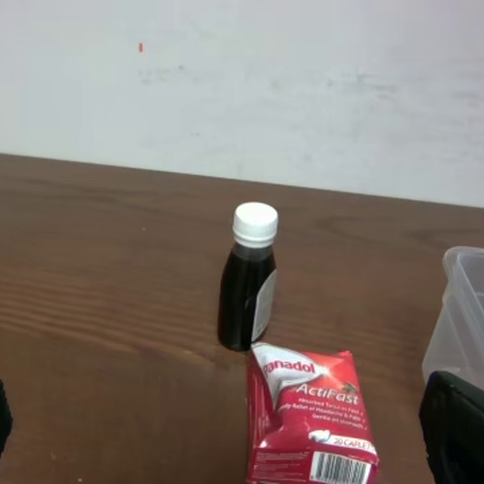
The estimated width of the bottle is 37 millimeters.
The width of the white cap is 28 millimeters.
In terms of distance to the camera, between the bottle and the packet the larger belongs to the bottle.
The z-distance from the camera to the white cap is 295 millimeters.
